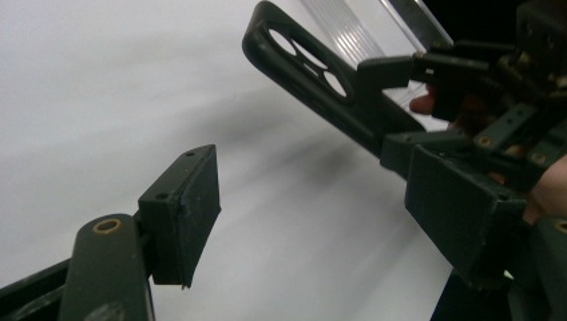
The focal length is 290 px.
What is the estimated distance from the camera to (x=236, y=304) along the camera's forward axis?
174 millimetres

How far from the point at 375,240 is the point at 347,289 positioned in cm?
5.5

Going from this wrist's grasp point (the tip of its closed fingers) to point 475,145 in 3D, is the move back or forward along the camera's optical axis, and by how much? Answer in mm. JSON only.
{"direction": "forward", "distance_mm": 36}

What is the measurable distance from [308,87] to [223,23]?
0.556 feet

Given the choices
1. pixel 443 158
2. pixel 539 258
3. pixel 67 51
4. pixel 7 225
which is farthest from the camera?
pixel 67 51

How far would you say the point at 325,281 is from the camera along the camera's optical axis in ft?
0.695

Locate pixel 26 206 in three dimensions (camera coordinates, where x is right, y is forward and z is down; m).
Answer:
(-0.127, 0.142, 0.023)

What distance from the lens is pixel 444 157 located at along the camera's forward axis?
0.089m

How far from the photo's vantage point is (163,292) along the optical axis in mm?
157

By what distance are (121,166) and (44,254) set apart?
57mm

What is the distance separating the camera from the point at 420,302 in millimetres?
251

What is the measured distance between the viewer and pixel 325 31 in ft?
1.140

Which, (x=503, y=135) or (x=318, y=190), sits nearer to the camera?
(x=503, y=135)

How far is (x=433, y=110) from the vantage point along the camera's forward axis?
21.7 cm

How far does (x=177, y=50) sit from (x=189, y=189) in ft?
0.620

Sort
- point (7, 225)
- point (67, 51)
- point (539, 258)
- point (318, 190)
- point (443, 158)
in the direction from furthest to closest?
point (318, 190) > point (67, 51) > point (7, 225) > point (443, 158) > point (539, 258)

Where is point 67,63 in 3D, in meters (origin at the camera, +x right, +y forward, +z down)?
(-0.135, 0.180, -0.061)

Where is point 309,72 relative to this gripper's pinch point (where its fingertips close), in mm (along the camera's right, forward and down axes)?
(3, 30, -45)

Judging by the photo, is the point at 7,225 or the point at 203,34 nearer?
the point at 7,225

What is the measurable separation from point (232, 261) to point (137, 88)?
13.2 centimetres

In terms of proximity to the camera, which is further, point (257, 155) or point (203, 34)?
point (203, 34)

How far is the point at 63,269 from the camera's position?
0.061 m

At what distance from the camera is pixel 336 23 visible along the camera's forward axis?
0.366 meters

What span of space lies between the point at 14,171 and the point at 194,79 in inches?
4.89

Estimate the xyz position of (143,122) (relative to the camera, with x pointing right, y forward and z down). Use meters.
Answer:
(-0.092, 0.190, -0.025)

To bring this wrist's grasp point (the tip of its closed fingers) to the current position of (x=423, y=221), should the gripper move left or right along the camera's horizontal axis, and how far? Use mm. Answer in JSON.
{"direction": "right", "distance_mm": 36}

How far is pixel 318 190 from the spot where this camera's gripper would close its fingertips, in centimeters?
13.5
